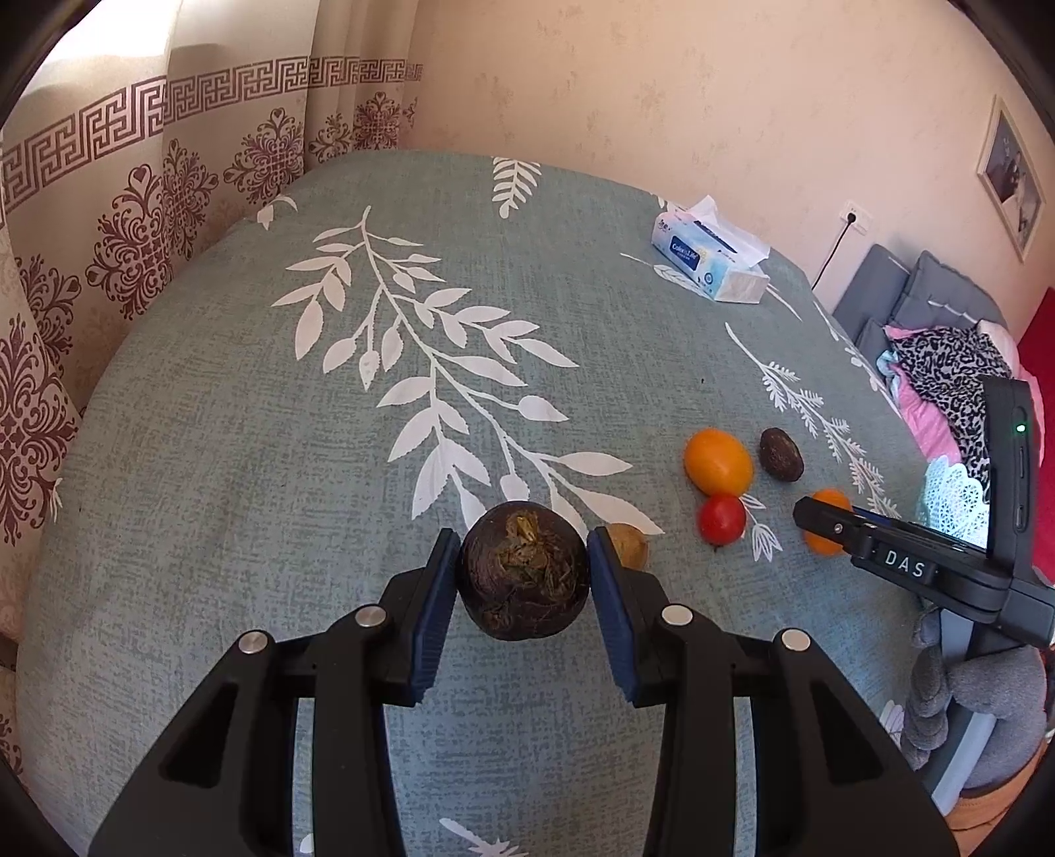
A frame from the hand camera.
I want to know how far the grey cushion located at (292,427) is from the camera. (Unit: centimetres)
I'd estimate 18.5 cm.
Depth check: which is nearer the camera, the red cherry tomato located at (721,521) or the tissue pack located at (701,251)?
Looks like the red cherry tomato.
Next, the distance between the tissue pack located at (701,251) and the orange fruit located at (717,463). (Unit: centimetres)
About 28.5 cm, straight-line.
